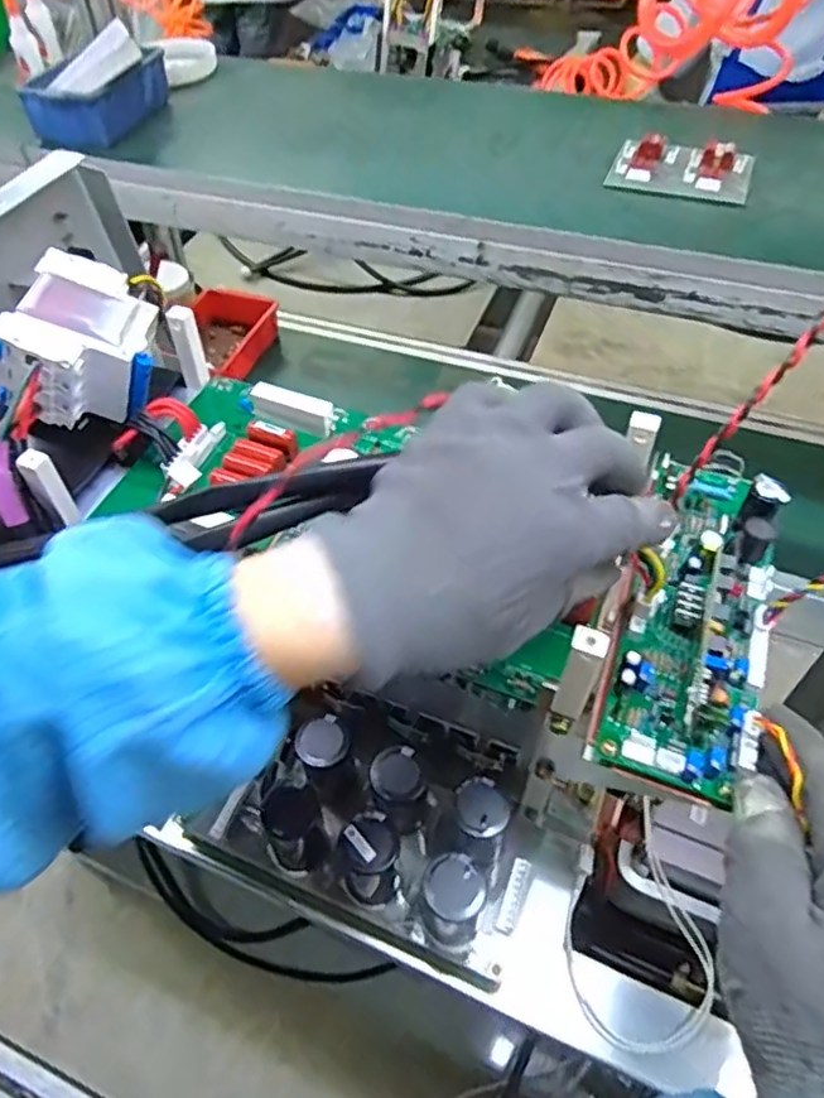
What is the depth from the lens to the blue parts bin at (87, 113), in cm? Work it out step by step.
Edge pixels: (27, 117), (169, 93)
Physical size parallel to the image plane ≈ 15.3 cm
Size in the image = √((169 − 27)² + (117 − 93)²) = 144 px
Focal length ≈ 740 px
Depth = focal length × physical size ÷ size in the image = 740 × 15.3 ÷ 144 = 78.6 cm
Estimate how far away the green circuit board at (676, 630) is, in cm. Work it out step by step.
Edge pixels: (767, 474), (656, 782)
Physical size parallel to the image plane ≈ 14.7 cm
Size in the image = √((767 − 656)² + (782 − 474)²) = 327 px
Depth = focal length × physical size ÷ size in the image = 740 × 14.7 ÷ 327 = 33.3 cm
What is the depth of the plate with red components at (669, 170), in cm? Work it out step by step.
Edge pixels: (614, 158), (751, 178)
Physical size parallel to the image plane ≈ 12.4 cm
Size in the image = √((751 − 614)² + (178 − 158)²) = 138 px
Depth = focal length × physical size ÷ size in the image = 740 × 12.4 ÷ 138 = 66.5 cm
